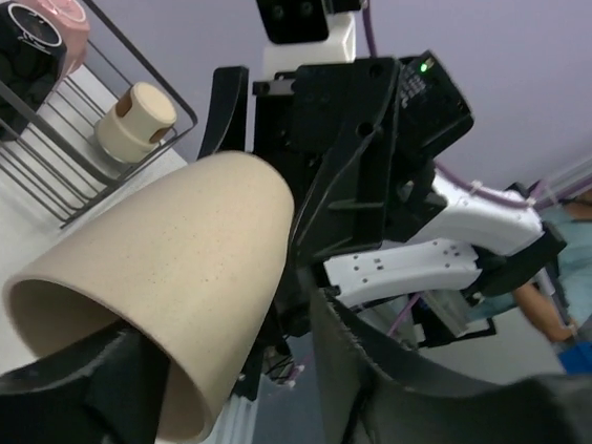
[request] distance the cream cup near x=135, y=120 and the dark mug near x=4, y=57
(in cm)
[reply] 15.9
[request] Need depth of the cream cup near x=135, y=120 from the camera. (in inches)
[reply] 19.4
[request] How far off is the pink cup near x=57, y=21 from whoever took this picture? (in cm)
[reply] 40.2
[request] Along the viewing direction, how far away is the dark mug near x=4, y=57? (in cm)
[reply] 35.1
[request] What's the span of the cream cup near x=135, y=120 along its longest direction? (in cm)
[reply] 10.7
